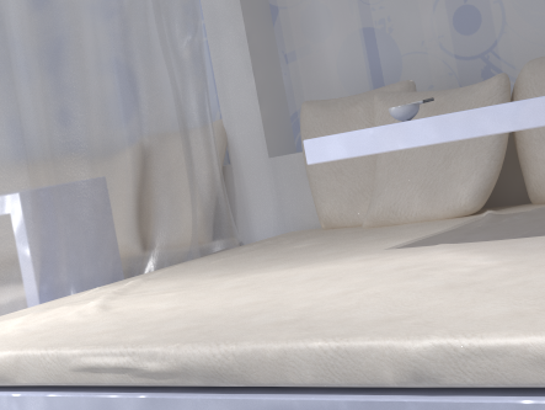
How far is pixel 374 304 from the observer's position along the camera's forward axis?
221 cm

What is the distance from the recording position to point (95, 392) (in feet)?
7.65

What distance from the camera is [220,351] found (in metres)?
2.09

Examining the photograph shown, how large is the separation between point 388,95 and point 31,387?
6.35ft

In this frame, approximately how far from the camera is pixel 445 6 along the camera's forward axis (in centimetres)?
413

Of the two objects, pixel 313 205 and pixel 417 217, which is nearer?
pixel 417 217

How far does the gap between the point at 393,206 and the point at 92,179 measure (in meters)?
1.04

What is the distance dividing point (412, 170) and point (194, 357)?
186 centimetres

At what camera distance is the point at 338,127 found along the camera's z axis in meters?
4.15

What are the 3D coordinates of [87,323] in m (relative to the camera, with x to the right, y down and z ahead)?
(-0.45, 0.29, 2.65)

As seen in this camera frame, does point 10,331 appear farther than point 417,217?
No

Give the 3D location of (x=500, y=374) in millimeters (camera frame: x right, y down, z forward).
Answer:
(351, 263, 1761)

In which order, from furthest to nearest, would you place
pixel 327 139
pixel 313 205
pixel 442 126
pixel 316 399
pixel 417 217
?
pixel 313 205, pixel 417 217, pixel 327 139, pixel 442 126, pixel 316 399

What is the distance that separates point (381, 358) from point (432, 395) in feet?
0.33

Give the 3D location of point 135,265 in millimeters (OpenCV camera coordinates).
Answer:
(-493, 218, 3920)

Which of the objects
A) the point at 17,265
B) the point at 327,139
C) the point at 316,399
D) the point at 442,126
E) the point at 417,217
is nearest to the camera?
the point at 316,399

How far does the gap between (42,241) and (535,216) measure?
1522mm

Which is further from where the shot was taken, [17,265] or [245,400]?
[17,265]

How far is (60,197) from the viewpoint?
12.1ft

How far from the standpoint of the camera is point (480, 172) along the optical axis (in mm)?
3650

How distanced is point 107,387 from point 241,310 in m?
0.34

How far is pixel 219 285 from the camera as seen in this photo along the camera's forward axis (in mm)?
3004

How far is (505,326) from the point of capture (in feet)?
5.94
